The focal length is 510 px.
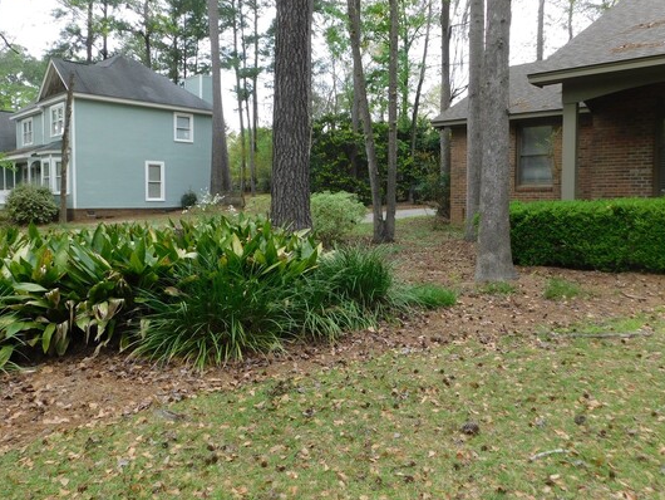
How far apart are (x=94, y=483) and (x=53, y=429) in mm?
699

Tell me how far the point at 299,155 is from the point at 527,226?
142 inches

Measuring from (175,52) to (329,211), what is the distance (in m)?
26.1

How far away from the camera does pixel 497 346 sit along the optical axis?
4258mm

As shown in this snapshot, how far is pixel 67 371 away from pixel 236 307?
127 centimetres

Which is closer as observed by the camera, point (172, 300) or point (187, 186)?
point (172, 300)

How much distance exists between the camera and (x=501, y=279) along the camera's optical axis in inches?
252

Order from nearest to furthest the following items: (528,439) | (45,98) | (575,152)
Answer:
1. (528,439)
2. (575,152)
3. (45,98)

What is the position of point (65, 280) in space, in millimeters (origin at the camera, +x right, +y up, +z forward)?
(-2089, -239, 4003)

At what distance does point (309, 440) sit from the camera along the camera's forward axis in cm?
284

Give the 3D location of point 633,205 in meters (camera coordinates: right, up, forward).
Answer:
(4.06, 0.60, 6.74)

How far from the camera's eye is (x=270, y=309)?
410cm

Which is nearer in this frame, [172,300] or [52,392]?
[52,392]

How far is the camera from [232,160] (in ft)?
96.2

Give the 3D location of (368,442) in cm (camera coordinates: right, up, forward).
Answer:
(20, -105, 280)

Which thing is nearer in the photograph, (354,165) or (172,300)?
(172,300)

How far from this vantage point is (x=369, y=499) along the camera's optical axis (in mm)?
2325

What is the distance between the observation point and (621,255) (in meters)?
6.74

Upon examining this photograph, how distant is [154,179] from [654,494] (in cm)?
2258

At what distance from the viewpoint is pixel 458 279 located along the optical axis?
677 centimetres

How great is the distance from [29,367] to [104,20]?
10002 mm

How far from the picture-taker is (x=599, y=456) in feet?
8.45

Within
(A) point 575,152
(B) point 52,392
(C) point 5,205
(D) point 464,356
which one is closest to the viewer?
(B) point 52,392
